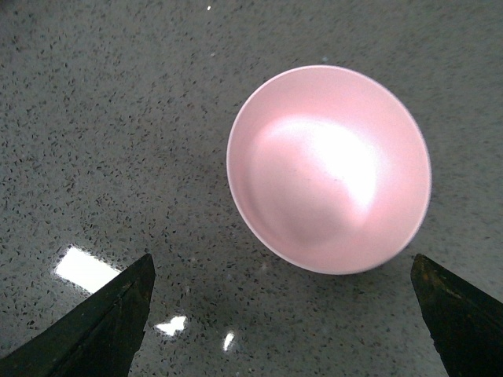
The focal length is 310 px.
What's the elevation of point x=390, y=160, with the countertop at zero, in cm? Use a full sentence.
Measured up from the countertop, point x=390, y=160 is at 2.0 cm.
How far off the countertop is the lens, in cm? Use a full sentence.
The lens's height over the countertop is 20.1 cm.
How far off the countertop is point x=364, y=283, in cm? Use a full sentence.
Measured up from the countertop, point x=364, y=283 is at 0.0 cm.
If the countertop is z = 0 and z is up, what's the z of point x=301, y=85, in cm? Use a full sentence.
Measured up from the countertop, point x=301, y=85 is at 3.5 cm.
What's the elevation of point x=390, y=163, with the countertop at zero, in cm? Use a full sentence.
Relative to the countertop, the height of point x=390, y=163 is 1.9 cm.
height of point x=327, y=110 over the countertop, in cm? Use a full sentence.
Measured up from the countertop, point x=327, y=110 is at 1.6 cm.
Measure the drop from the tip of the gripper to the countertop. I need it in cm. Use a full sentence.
To bring its tips level with the countertop, the hand must descend 10.0 cm.
